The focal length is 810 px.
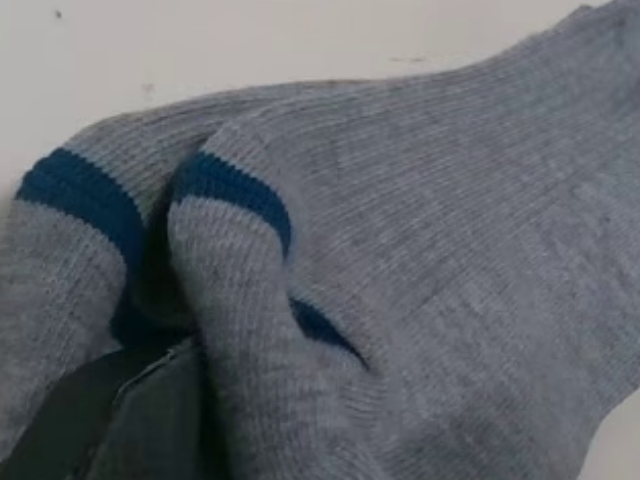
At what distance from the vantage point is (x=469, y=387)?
13.0 cm

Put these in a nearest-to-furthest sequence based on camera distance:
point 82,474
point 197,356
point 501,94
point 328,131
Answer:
point 82,474, point 197,356, point 328,131, point 501,94

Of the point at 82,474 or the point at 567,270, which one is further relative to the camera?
the point at 567,270

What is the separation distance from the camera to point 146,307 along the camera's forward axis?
0.326 ft

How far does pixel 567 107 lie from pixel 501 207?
0.046 m

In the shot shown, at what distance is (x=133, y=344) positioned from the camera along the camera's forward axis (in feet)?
0.315

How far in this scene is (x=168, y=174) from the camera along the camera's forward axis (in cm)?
10.5

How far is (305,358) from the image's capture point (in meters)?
0.096

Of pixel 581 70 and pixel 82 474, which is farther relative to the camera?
pixel 581 70

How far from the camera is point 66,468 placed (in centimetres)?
6.6

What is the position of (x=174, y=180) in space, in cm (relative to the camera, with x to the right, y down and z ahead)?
(-1.8, -0.7, 10.4)

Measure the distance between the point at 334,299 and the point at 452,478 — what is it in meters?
0.034

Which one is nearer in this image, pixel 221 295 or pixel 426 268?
pixel 221 295

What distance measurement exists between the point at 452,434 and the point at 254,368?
4.7 cm

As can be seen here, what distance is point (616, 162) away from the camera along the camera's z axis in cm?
18.5

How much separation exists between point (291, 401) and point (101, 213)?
0.032 m

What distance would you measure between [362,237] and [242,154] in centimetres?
2.8

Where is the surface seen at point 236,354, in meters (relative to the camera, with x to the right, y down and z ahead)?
(-0.009, 0.013, 0.092)

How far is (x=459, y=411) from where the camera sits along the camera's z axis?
127 millimetres

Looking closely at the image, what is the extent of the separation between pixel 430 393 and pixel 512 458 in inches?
0.84

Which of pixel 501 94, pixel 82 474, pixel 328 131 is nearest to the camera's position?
pixel 82 474

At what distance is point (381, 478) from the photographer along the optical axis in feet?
0.327

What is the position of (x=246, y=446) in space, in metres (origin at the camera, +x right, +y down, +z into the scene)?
(-0.008, 0.023, 0.091)
